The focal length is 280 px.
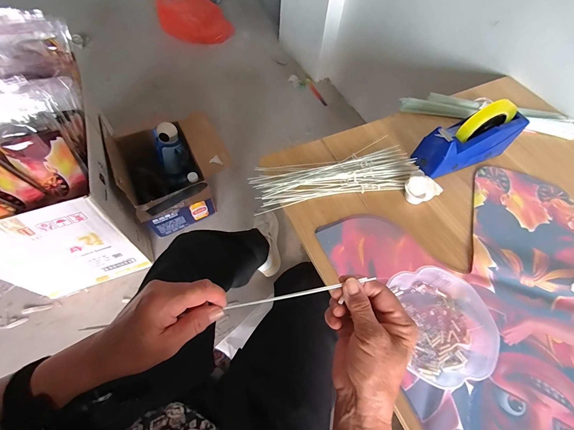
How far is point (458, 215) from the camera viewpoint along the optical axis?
0.539m

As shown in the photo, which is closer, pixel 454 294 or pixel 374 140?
pixel 454 294

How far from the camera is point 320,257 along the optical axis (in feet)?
1.574

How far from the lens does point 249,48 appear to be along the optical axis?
1.663 meters

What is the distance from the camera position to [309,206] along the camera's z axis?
0.534m

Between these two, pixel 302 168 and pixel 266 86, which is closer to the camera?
pixel 302 168

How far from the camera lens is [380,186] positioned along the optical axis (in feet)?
1.836

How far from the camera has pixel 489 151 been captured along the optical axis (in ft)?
1.902

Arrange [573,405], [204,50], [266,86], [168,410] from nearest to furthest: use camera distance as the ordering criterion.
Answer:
[168,410]
[573,405]
[266,86]
[204,50]

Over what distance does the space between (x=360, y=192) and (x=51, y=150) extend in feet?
2.211

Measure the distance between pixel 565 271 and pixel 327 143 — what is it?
49.1 centimetres

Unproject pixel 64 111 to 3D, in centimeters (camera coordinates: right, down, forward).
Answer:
(-57.1, -26.6, 70.9)

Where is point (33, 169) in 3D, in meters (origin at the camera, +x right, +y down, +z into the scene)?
(-0.557, -0.101, 0.609)

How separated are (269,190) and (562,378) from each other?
0.540 metres

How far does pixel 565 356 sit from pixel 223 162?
0.912m

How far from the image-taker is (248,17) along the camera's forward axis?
5.663 feet

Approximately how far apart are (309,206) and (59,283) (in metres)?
0.836

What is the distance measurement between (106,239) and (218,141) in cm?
44.7

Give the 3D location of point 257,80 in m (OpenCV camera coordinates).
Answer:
(-0.154, -0.706, 1.451)

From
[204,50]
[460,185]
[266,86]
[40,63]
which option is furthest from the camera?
[204,50]

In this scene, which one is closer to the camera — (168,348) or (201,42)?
(168,348)

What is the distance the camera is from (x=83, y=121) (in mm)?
736

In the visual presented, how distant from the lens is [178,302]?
0.251 metres
